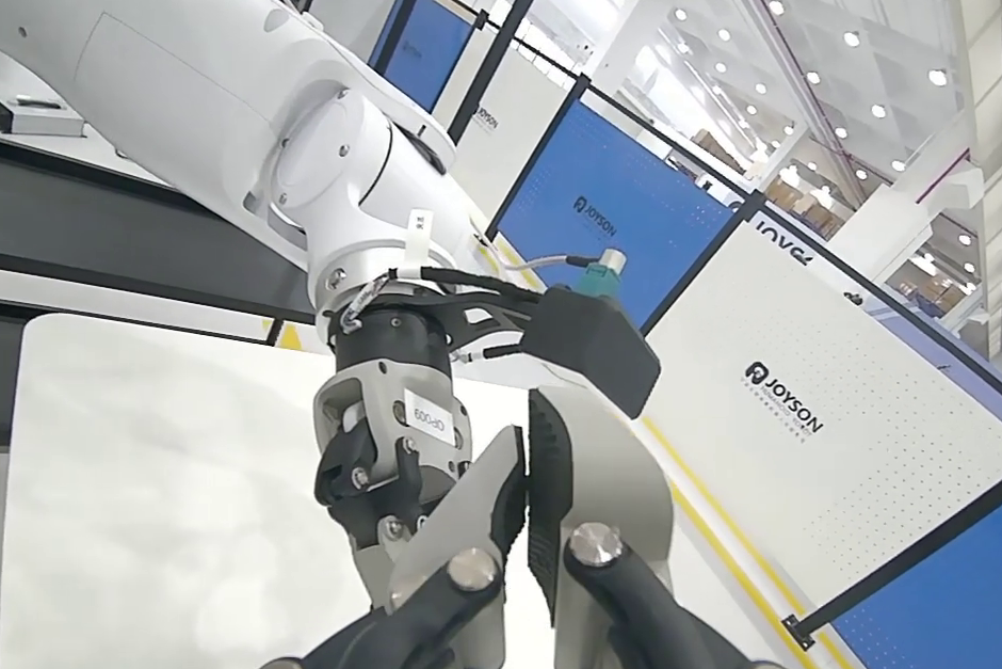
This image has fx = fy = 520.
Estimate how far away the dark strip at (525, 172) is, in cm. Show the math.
Real span ≈ 70.7 cm
Edges: (486, 237), (586, 75)
Span in the image = sqrt((586 - 486)^2 + (237 - 75)^2) = 190 px
Distance = focal length * real span / span in the image = 520 * 70.7 / 190 = 193.5 cm
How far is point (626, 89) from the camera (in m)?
4.904
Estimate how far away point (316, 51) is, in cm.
25.3
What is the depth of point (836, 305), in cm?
160.4
